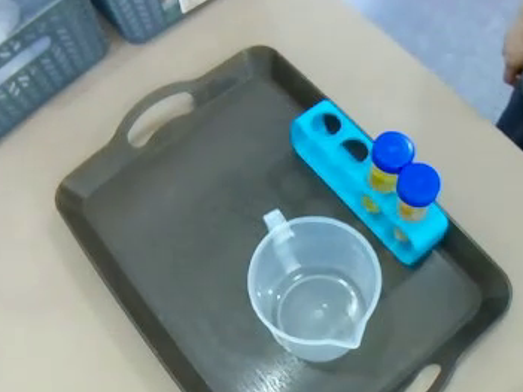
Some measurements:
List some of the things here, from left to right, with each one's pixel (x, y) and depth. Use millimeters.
- clear plastic pitcher: [315, 283]; 497 mm
- blue tube rack: [324, 136]; 483 mm
- blue-capped vial: [391, 152]; 415 mm
- blue-capped vial: [417, 185]; 405 mm

